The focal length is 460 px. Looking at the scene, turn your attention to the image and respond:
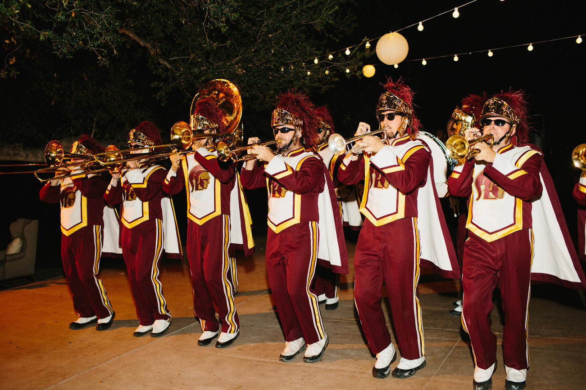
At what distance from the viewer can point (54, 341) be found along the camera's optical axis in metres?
5.00

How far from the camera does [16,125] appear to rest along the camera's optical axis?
10180 millimetres

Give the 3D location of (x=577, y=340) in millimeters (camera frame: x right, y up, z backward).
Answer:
(2604, -1337, -4230)

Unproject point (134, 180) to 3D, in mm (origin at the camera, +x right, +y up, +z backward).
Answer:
(-1675, 157, -4879)

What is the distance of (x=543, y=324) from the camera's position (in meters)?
4.67

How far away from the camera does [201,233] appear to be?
180 inches

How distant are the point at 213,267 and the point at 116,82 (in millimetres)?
7799

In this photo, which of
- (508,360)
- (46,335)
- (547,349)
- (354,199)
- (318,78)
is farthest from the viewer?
(318,78)

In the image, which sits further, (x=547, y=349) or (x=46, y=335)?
(x=46, y=335)

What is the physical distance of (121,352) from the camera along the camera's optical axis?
454 centimetres

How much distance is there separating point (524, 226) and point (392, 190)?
96 centimetres

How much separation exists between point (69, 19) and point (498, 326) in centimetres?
615

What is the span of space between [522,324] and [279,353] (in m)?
2.10

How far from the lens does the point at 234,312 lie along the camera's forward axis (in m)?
4.67

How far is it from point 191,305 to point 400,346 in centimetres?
326

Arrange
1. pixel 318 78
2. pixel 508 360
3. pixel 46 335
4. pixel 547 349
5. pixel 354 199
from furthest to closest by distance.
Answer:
pixel 318 78 → pixel 354 199 → pixel 46 335 → pixel 547 349 → pixel 508 360

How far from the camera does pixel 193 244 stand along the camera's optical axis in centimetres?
461

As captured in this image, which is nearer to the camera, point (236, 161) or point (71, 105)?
point (236, 161)

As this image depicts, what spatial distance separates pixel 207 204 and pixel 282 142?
1.03 meters

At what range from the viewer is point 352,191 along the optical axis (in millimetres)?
6191

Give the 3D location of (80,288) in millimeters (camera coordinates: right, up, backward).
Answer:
(-2482, -1091, -5402)

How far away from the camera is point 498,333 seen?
14.8 feet
